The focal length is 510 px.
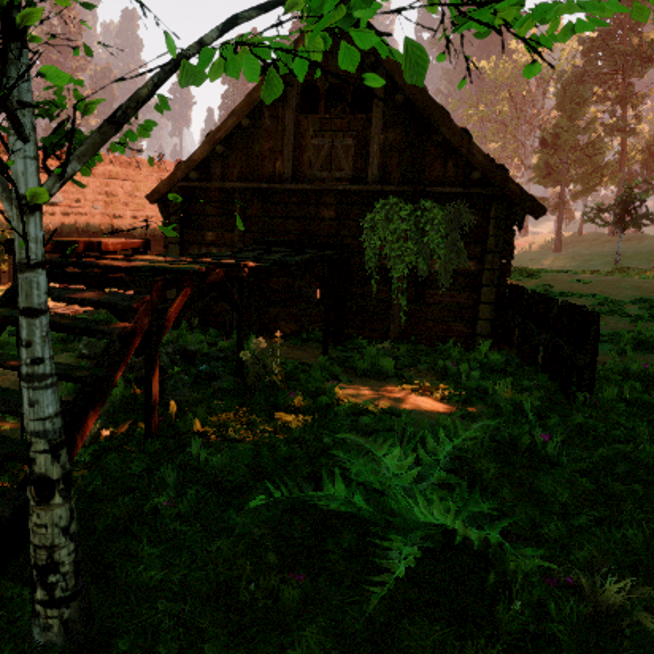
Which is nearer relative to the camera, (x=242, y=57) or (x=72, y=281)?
(x=242, y=57)

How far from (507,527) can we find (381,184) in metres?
9.93

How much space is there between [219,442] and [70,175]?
3.10 metres

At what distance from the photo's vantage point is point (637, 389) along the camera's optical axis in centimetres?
758

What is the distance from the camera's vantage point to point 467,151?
1145 cm

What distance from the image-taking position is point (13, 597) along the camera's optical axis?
8.90 feet

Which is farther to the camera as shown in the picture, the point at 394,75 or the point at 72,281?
the point at 394,75

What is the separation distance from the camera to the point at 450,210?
11872 mm

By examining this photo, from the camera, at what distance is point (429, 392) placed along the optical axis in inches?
294

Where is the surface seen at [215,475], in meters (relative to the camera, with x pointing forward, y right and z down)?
(4.06, -0.93, 1.21)

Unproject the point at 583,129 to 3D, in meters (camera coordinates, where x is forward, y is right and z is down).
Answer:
(45.78, 21.04, -16.53)

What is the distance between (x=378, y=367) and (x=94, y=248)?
465 centimetres

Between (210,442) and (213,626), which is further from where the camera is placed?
(210,442)

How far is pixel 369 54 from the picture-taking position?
11.9 m

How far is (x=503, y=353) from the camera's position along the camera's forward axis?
10.2 m

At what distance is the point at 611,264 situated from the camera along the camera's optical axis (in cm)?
3713

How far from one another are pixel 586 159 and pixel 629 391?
4492 cm

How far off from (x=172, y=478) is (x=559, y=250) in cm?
5010

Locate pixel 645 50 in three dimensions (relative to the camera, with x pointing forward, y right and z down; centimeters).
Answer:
(4370, 2459, -2177)

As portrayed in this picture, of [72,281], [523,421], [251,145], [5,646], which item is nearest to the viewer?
[5,646]

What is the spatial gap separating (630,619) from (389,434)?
7.74 ft

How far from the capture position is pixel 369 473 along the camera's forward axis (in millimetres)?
3686

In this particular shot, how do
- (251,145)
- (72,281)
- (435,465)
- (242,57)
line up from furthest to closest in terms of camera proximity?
(251,145) > (72,281) > (435,465) > (242,57)
